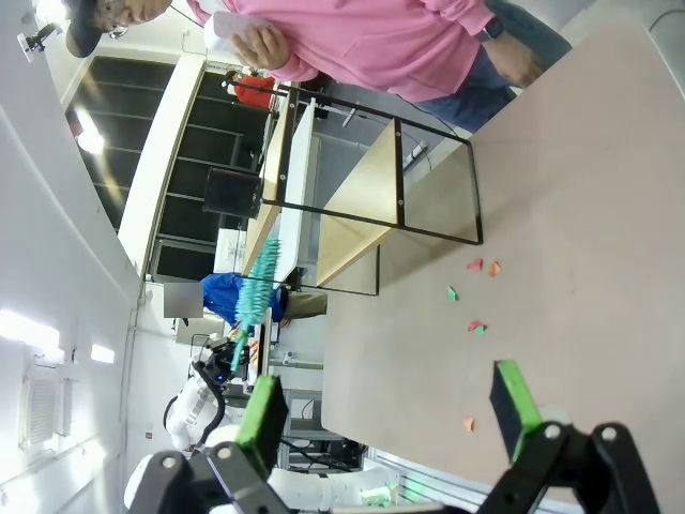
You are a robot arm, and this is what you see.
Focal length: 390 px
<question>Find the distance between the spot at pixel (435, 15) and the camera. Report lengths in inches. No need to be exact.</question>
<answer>21 inches</answer>
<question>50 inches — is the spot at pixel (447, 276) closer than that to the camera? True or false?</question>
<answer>true</answer>
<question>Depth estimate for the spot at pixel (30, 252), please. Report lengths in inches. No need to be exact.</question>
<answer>77 inches</answer>
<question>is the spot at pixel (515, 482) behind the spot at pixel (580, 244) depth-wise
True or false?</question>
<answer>false</answer>
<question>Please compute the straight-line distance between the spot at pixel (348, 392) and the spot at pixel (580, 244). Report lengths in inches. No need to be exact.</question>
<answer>29 inches</answer>
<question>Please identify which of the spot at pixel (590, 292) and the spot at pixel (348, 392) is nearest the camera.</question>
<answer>the spot at pixel (590, 292)</answer>
